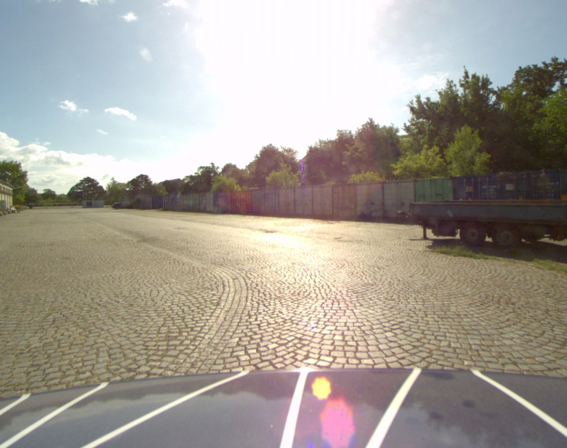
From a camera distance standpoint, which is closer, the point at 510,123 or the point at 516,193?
the point at 516,193

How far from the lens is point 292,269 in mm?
8188

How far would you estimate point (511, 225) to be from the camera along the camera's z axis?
352 inches

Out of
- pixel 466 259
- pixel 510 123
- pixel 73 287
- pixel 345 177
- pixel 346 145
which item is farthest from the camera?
pixel 345 177

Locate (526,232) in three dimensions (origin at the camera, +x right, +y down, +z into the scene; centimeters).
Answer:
(682, 24, 888)

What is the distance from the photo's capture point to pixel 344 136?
2211 inches

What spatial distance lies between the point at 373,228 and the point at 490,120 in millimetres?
24561

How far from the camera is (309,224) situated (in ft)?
70.1

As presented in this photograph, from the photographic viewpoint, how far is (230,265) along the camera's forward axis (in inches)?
358

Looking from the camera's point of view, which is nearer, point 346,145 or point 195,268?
point 195,268

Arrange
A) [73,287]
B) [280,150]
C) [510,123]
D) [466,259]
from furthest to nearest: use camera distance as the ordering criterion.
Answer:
[280,150]
[510,123]
[466,259]
[73,287]

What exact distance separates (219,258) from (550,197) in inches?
575

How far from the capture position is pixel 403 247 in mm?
11416

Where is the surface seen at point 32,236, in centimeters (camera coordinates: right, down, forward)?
(-1219, 56, 1729)

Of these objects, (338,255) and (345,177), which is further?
(345,177)

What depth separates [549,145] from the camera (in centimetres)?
3277

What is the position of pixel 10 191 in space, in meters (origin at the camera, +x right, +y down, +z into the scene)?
(-61.51, -7.71, 79.87)

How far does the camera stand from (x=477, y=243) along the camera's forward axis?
32.9 ft

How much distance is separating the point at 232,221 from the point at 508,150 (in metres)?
26.8

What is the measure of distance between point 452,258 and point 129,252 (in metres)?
10.4

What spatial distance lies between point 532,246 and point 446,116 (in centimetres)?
2865

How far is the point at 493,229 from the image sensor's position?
32.5ft

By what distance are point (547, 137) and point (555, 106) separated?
14.2ft
